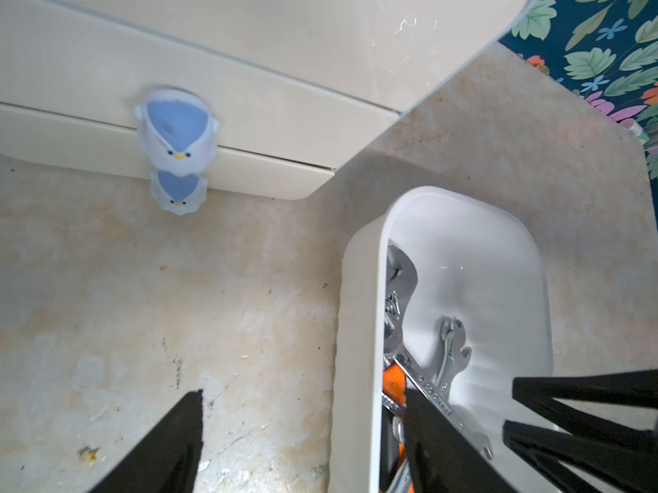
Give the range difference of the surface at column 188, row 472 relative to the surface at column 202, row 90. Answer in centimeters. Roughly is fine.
-2 cm

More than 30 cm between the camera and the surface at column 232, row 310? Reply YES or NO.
NO

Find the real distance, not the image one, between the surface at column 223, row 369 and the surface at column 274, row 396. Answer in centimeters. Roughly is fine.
4 cm

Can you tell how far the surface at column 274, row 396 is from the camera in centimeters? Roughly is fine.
18 cm

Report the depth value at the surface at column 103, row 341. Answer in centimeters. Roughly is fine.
14 cm

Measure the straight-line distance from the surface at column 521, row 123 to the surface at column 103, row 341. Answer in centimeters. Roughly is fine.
49 cm

